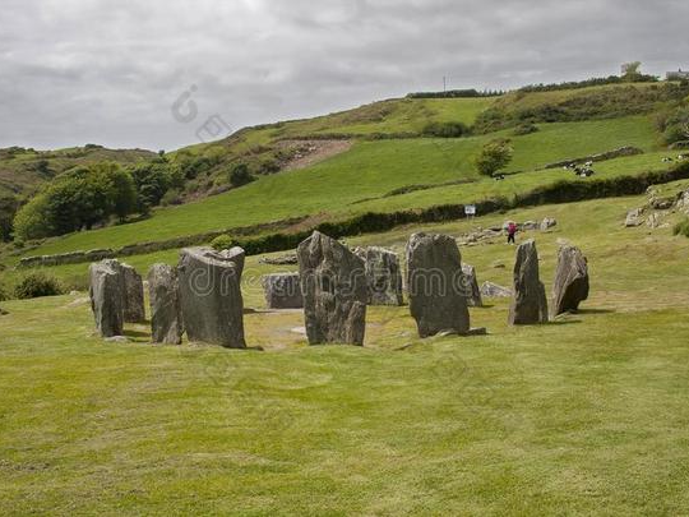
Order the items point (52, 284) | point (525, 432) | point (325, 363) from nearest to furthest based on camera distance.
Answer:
point (525, 432) < point (325, 363) < point (52, 284)

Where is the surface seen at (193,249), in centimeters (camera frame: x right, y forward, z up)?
(-426, 2167, 25)

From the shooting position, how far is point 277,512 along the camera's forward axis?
9.29 meters

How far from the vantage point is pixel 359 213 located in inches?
2512

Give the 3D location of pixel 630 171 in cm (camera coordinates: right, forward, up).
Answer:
(2310, 6220, 700)

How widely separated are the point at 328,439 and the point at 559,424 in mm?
3646

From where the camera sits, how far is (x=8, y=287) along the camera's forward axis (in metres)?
42.8

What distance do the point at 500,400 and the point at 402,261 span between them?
32737 millimetres

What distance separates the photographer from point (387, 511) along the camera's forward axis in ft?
30.3

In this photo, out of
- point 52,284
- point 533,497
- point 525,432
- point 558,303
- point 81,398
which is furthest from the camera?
point 52,284

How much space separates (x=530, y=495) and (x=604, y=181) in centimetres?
5505

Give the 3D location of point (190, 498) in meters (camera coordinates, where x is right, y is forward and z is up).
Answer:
(-1.95, 9.76, -3.04)

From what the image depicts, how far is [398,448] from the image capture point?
38.0ft

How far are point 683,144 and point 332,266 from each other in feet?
210

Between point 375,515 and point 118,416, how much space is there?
613cm

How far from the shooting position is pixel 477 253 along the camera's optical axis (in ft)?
150

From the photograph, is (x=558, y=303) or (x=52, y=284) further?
(x=52, y=284)

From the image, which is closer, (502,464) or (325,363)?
(502,464)

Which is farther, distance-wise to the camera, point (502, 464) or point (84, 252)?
point (84, 252)

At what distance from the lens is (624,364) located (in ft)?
52.5

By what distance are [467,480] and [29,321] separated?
23281 mm

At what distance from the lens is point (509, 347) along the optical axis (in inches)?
713

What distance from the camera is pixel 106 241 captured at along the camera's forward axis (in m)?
74.2
